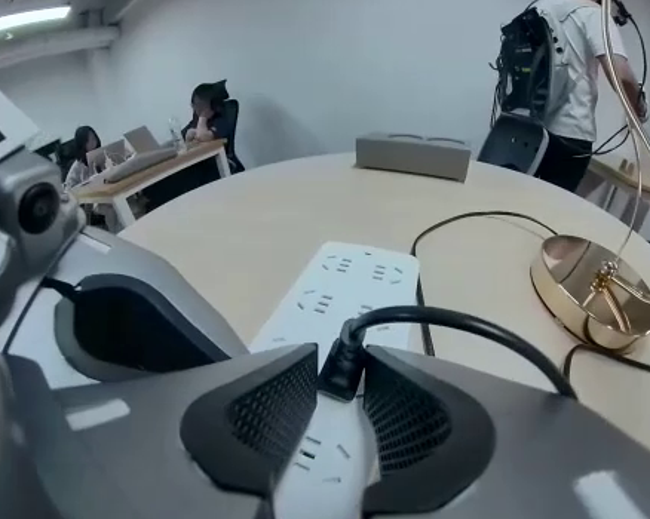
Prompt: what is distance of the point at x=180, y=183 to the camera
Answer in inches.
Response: That's 42.7 in.

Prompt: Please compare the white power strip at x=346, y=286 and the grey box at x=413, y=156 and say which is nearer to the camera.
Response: The closer one is the white power strip.

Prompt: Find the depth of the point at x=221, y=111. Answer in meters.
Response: The camera is 1.227 m from the point at x=221, y=111.

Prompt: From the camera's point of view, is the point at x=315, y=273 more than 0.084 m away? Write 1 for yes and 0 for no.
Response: 1

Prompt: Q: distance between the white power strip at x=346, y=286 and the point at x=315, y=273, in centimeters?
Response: I'd say 2.8 cm.

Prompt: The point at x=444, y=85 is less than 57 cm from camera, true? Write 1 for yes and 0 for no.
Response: 0

